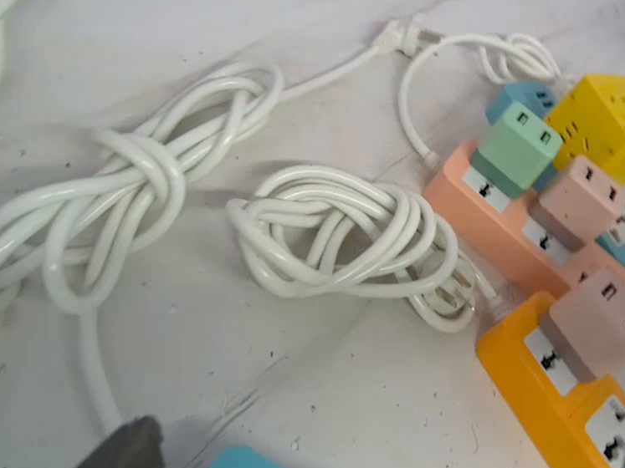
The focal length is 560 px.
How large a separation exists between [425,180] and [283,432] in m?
0.18

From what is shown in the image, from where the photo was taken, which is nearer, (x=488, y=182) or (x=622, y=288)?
(x=622, y=288)

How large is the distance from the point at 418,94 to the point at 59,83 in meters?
0.25

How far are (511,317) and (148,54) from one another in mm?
273

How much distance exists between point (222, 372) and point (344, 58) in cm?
24.3

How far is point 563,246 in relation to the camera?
356 millimetres

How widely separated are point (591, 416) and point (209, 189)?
241 millimetres

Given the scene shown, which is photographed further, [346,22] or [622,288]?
[346,22]

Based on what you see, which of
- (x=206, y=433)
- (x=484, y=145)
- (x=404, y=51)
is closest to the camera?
(x=206, y=433)

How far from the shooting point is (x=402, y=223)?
31.4 cm

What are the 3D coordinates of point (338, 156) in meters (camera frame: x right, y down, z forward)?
(0.019, -0.050, 0.379)

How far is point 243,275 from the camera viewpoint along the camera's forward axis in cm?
31.8

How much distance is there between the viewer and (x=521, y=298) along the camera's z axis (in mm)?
365

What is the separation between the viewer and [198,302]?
30.4cm

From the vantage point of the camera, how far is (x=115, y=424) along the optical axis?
266mm

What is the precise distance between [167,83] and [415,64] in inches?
7.24

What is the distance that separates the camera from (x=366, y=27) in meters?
0.46

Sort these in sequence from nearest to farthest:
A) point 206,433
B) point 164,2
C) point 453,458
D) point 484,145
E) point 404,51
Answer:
point 206,433
point 453,458
point 484,145
point 164,2
point 404,51

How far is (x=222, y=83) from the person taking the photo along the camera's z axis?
1.126 feet

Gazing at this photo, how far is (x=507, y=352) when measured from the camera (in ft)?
1.03

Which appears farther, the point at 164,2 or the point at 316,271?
the point at 164,2

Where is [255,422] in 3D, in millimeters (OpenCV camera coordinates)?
(-23, 79, 285)

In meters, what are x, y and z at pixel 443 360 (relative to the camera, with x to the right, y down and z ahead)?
(0.077, 0.066, 0.327)
